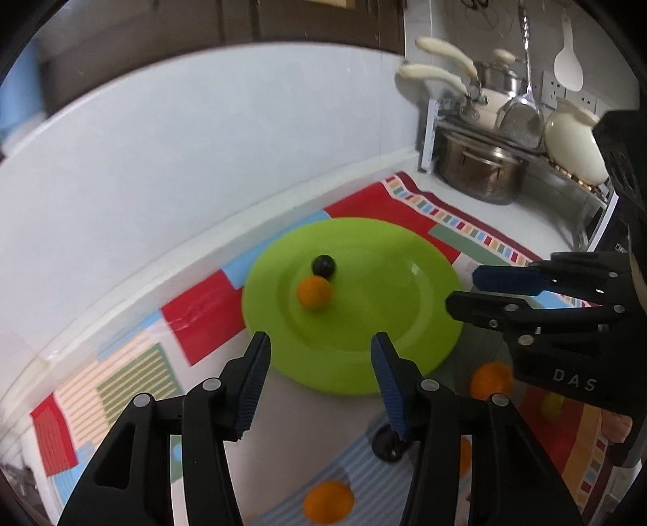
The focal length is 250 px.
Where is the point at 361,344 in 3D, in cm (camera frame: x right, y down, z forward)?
(3.6, 6.2, 21.0)

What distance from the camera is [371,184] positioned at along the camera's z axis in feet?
1.25

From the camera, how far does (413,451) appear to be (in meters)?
0.14

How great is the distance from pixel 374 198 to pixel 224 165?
0.23 meters

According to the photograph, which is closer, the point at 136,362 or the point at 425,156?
the point at 136,362

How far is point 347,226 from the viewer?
1.015 ft

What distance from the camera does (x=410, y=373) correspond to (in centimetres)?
8.3

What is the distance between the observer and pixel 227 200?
0.25m

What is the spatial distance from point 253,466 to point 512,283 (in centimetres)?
22.8

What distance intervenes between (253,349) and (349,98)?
0.34 m

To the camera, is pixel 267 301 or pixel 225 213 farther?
pixel 225 213

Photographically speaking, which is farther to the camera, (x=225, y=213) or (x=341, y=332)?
(x=225, y=213)

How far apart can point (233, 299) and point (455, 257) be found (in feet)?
0.90

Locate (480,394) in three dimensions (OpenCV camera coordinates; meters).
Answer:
(0.123, 0.092, 0.146)

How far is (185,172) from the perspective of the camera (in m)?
0.20

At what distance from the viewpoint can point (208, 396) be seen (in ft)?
0.22

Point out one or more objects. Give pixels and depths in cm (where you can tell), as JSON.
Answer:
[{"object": "plate", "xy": [364, 336], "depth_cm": 21.7}, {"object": "dark round fruit", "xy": [324, 265], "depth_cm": 25.3}, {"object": "pot rack", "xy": [428, 138], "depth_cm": 40.2}, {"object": "small yellow-green fruit", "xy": [553, 407]}]

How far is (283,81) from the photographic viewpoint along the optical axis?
0.684ft
